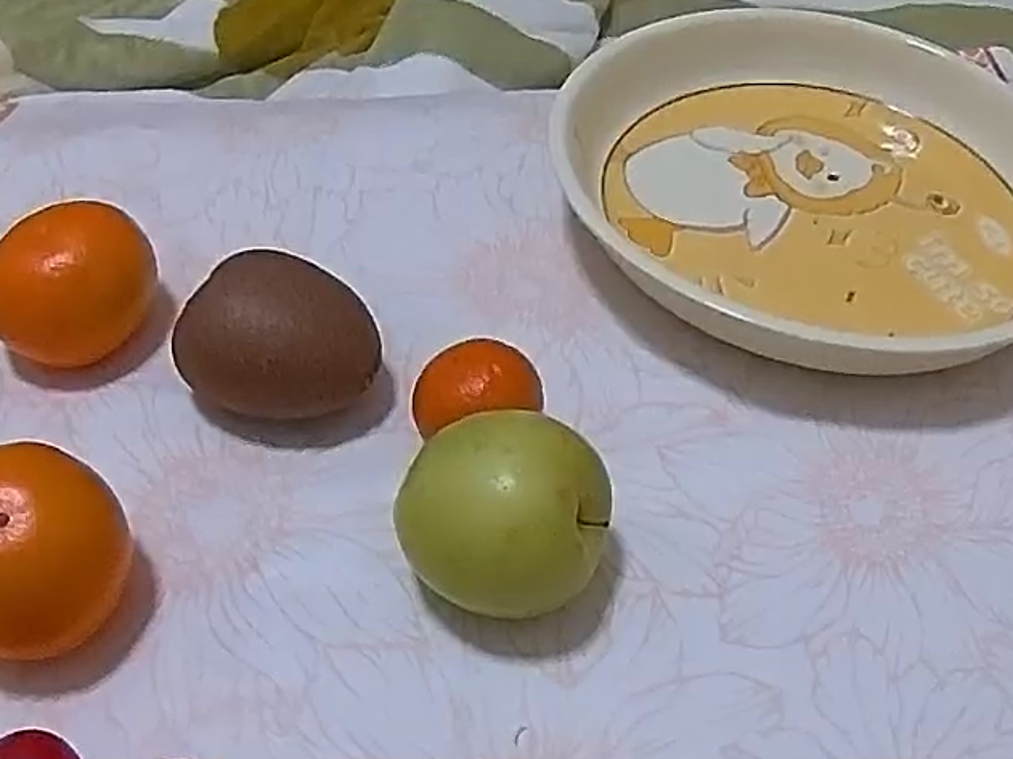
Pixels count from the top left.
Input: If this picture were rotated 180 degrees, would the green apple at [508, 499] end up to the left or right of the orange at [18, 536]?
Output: Left.
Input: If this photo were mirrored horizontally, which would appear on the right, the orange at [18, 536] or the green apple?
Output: The orange.
